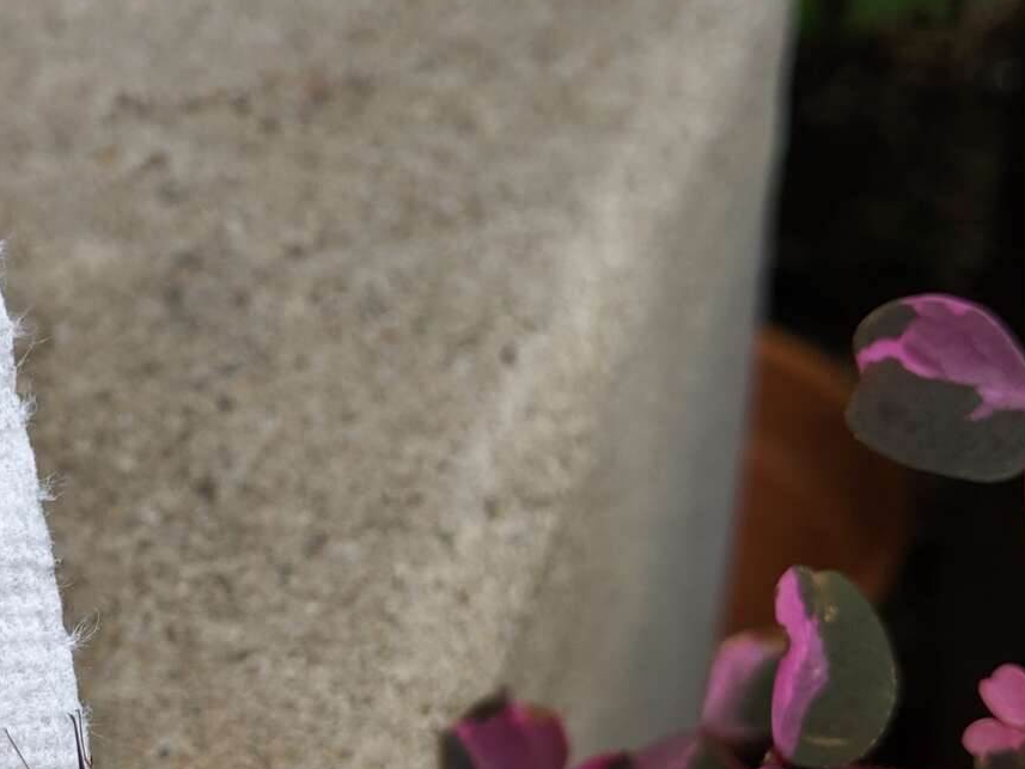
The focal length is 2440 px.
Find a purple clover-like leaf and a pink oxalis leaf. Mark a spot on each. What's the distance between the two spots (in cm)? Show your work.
Purple clover-like leaf: at (946, 391), depth ≈ 19.6 cm
Pink oxalis leaf: at (828, 672), depth ≈ 19.5 cm
Gap across the image ≈ 2.5 cm
Depth gap = 19.6 − 19.5 = 0.1 cm
Straight-line distance = √(gap across the image² + depth gap²) = √(2.5² + 0.1²) = 2.5 cm
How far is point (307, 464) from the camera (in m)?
0.249
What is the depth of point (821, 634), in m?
0.195
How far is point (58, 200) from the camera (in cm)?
28.1
